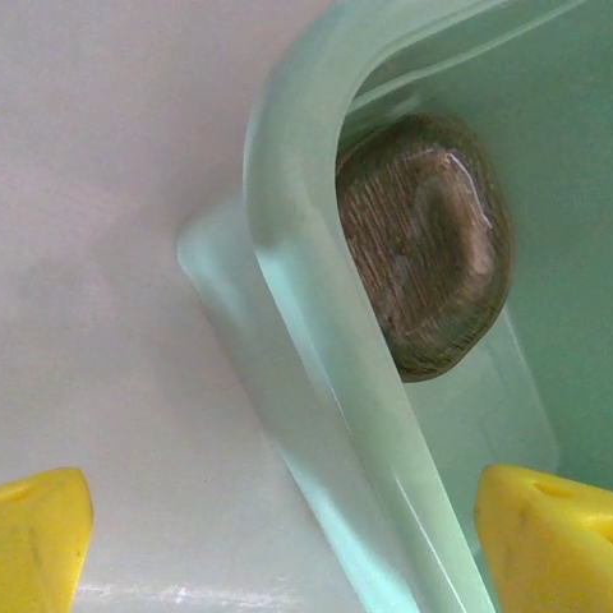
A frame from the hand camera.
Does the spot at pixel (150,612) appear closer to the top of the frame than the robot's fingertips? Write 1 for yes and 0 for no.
0
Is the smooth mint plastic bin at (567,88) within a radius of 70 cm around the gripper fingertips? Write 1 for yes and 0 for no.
1
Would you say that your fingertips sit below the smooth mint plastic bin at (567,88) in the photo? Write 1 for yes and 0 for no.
1
